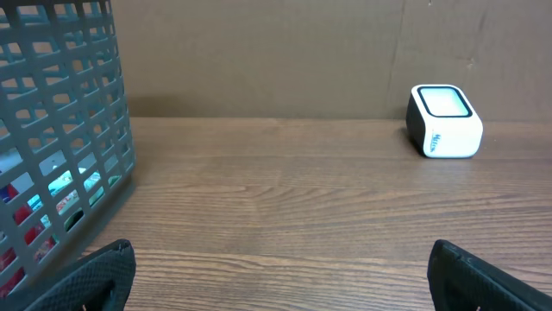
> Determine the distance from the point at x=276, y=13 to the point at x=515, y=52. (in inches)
18.1
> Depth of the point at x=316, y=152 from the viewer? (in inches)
19.3
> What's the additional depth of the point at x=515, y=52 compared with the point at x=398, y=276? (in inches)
9.9
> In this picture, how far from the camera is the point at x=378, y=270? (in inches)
11.1
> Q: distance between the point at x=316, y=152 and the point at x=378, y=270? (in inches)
9.6
